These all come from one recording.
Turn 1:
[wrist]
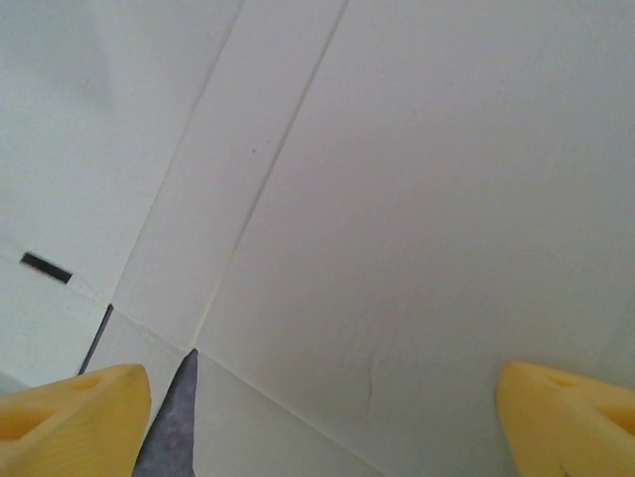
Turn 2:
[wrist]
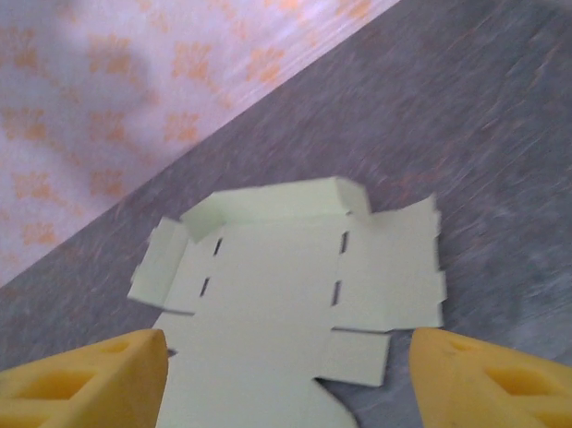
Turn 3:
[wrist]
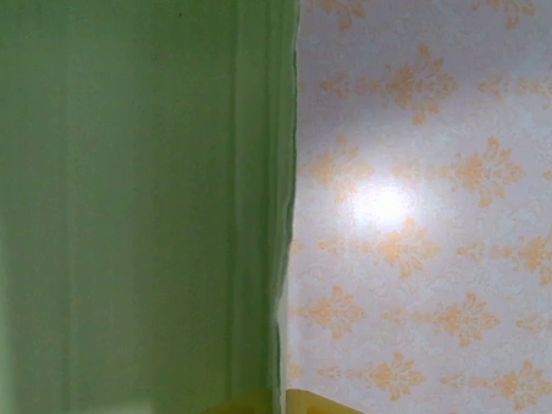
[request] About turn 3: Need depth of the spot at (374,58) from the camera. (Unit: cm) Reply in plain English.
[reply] The spot at (374,58) appears at a camera distance of 38.2 centimetres.
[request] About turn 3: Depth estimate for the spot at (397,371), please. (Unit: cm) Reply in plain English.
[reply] The spot at (397,371) lies at roughly 47.5 centimetres from the camera.
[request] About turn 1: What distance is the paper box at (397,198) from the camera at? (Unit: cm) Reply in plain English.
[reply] The distance from the camera to the paper box at (397,198) is 11.1 centimetres.
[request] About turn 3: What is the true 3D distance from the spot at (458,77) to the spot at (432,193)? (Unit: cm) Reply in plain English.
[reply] As the crow flies, the spot at (458,77) to the spot at (432,193) is 9.6 centimetres.
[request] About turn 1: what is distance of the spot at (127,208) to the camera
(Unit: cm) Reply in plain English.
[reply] The image puts the spot at (127,208) at a depth of 14.4 centimetres.
